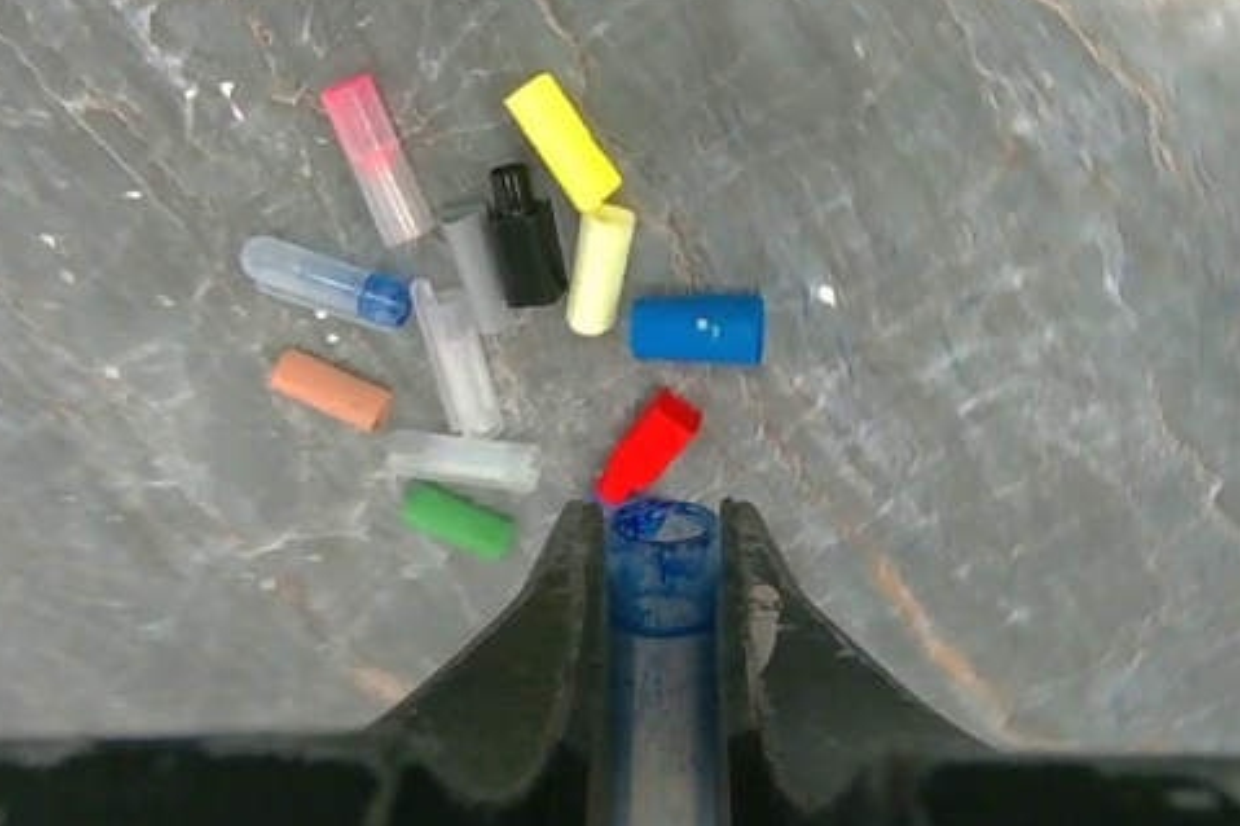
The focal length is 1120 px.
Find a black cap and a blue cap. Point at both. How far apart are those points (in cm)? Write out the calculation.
Black cap: at (524, 229), depth ~ 26.2 cm
Blue cap: at (684, 327), depth ~ 26.4 cm
Gap across the image ~ 4.4 cm
Depth gap = 26.4 - 26.2 = 0.2 cm
Total distance = sqrt(gap across the image**2 + depth gap**2) = sqrt(4.4**2 + 0.2**2) = 4.4 cm
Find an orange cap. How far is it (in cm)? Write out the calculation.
Location: (311, 379)
Edge pixels: (274, 365), (385, 414)
Apparent span = sqrt((385 - 274)**2 + (414 - 365)**2) = 121 px
True span ~ 3.2 cm
Distance from the camera = focal length * true span / apparent span = 1120 * 3.2 / 121 = 29.6 cm
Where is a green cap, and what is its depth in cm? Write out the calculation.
Location: (449, 519)
Edge pixels: (406, 499), (511, 544)
Apparent span = sqrt((511 - 406)**2 + (544 - 499)**2) = 114 px
True span ~ 3.2 cm
Distance from the camera = focal length * true span / apparent span = 1120 * 3.2 / 114 = 31.4 cm
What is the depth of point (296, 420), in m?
0.31
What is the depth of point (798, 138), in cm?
25.1
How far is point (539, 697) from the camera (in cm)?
8.3
